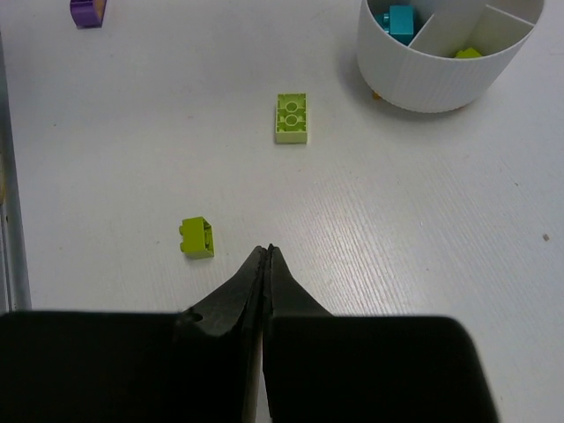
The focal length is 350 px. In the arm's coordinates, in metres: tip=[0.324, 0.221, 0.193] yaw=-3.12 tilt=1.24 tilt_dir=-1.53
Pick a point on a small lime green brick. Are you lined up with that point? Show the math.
Small lime green brick: pixel (196, 246)
Going straight down, the gripper lands at: (285, 302)
Error right in the image ≈ -0.078 m
Error up in the image ≈ 0.045 m
Image right, in the arm's axes = (cos(yaw), sin(yaw)) = (cos(-3.12), sin(-3.12)) = (-1.000, -0.022)
Image up, in the arm's axes = (-sin(yaw), cos(yaw)) = (0.022, -1.000)
Move = error right × image right + error up × image up = -0.078 × (-1.000, -0.022) + 0.045 × (0.022, -1.000) = (0.079, -0.043) m
Goal = tip + move = (0.324, 0.221) + (0.079, -0.043) = (0.403, 0.178) m
Distance to move = √(0.079² + (-0.043)²) = 0.090 m
Lined up (within 0.02 m)? 0.090 ≥ 0.02, so no
